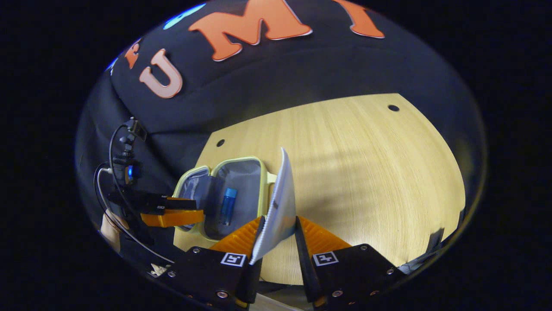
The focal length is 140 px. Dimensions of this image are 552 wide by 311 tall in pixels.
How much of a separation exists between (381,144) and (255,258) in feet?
1.525

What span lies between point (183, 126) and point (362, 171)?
98.9 cm

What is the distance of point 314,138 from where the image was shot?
0.471 meters

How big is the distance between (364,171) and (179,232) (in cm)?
73.2

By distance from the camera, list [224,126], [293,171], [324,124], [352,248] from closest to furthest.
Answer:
1. [352,248]
2. [293,171]
3. [324,124]
4. [224,126]

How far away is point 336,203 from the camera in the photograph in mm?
307

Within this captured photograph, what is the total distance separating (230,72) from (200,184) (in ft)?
1.727

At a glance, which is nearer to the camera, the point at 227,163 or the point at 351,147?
the point at 351,147

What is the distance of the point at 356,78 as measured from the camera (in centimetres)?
41.7

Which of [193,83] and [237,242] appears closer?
[237,242]

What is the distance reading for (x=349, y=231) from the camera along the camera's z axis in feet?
0.804

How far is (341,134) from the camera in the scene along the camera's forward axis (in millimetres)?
435

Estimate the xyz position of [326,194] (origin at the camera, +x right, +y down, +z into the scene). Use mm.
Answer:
(131, 104, 333)

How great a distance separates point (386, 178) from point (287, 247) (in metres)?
0.325

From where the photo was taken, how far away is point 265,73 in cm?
46.1

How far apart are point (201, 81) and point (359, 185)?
2.498 ft

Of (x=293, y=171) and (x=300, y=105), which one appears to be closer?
(x=293, y=171)

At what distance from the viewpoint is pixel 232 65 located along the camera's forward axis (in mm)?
413

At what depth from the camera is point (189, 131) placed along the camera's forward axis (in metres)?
0.786

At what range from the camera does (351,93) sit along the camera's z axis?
1.637ft

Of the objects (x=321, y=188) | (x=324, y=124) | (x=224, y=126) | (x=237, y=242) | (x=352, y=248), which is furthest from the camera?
(x=224, y=126)

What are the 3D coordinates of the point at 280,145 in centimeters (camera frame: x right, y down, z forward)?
(1.7, -5.8, 51.5)

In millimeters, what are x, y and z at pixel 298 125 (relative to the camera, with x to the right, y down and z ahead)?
(91, -160, 547)
